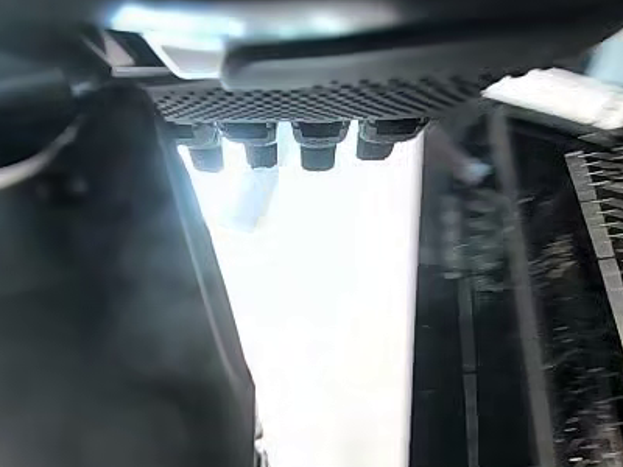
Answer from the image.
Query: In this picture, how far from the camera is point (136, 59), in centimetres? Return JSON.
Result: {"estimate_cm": 6.5}
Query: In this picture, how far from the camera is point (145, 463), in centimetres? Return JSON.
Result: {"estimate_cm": 5.6}
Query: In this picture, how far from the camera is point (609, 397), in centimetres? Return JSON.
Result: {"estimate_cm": 39.3}
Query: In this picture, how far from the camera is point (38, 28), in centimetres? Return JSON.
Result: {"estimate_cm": 4.8}
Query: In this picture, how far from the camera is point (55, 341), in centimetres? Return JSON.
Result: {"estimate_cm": 4.9}
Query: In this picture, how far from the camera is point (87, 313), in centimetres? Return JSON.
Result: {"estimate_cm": 5.0}
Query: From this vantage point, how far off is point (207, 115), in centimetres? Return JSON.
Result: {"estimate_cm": 8.7}
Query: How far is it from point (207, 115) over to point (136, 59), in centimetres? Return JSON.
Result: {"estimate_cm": 2.2}
